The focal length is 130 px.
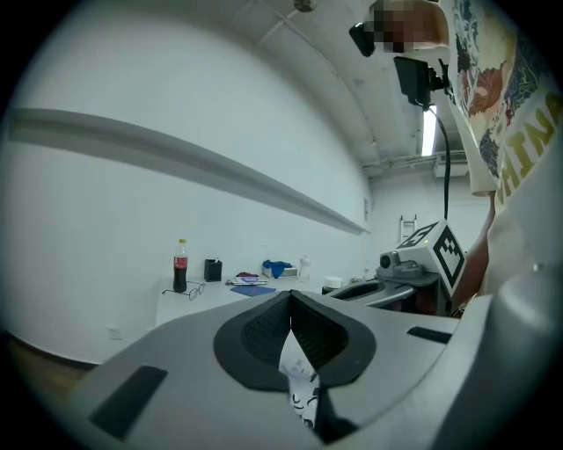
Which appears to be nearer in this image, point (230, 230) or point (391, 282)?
point (391, 282)

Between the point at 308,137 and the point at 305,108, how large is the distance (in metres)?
0.450

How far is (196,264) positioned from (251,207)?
0.541 meters

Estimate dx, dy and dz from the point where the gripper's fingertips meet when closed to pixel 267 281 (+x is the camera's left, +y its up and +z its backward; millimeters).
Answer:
(129, -317, -725)

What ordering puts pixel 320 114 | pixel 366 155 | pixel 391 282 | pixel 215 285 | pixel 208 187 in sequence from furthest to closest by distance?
1. pixel 366 155
2. pixel 320 114
3. pixel 208 187
4. pixel 215 285
5. pixel 391 282

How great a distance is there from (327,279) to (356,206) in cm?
216.2

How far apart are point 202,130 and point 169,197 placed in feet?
1.391

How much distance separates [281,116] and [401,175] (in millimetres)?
3536

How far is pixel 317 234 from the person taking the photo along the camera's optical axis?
159.9 centimetres

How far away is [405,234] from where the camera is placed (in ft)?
8.345

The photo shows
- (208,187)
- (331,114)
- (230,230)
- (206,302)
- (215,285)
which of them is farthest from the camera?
(331,114)

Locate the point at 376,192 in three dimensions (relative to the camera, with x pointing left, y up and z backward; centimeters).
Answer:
(-246.1, 92.6, -320.1)

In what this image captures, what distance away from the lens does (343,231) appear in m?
2.156

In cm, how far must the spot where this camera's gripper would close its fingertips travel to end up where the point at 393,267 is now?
12.1

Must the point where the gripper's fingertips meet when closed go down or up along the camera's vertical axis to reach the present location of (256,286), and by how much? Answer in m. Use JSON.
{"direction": "down", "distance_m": 0.306}

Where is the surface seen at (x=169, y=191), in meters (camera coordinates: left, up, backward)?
(0.664, 0.197, -0.602)

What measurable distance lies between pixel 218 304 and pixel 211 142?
0.827 metres

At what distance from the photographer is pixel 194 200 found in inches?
27.88

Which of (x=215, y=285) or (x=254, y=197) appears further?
(x=254, y=197)

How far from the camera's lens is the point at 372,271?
2.951 metres

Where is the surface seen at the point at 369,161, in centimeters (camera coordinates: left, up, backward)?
(-194.7, 150.6, -263.5)

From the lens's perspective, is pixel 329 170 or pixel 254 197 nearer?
pixel 254 197

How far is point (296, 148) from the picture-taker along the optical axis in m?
1.144

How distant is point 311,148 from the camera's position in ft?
4.322

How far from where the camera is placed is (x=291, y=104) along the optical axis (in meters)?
1.115

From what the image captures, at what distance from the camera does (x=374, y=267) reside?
9.654ft

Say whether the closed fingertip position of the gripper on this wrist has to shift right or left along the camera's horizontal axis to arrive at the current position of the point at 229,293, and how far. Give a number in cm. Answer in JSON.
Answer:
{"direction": "left", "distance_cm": 29.0}
